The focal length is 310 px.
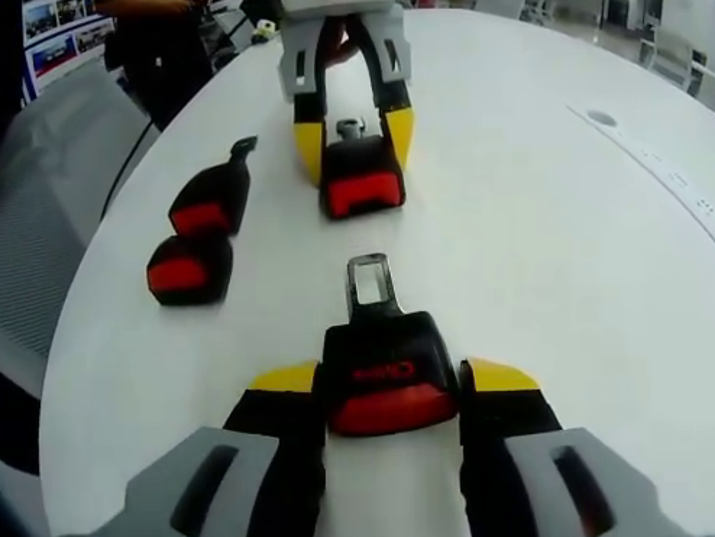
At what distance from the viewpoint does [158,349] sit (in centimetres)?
15.1

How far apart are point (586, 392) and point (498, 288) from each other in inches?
2.83

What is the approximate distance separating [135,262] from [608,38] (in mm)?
5619

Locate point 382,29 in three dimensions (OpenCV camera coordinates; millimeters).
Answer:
(16, -175, 175)

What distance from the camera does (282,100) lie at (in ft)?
1.208

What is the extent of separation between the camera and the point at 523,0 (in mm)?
832

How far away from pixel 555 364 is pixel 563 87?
412 millimetres

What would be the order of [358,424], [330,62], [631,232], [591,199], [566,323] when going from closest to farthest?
1. [358,424]
2. [566,323]
3. [631,232]
4. [591,199]
5. [330,62]

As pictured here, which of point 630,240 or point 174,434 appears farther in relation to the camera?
point 630,240

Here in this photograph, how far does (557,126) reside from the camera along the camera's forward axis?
0.237m

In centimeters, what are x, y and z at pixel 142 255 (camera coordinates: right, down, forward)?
(-17.7, -0.5, 20.7)

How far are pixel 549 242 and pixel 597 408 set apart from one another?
4.00 inches

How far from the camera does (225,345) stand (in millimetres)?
149

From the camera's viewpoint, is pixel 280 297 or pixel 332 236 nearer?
pixel 280 297

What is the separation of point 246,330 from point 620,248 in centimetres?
22.8

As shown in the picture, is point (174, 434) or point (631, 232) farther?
point (631, 232)

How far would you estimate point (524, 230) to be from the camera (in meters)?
0.165

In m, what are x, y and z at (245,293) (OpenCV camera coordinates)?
(-0.065, 0.015, 0.169)

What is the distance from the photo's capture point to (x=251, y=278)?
0.175m

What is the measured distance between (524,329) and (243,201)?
0.202m

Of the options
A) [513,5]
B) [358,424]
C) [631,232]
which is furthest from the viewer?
[513,5]

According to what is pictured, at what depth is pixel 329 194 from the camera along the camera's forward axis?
0.183 m

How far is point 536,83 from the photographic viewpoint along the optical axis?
0.321 meters
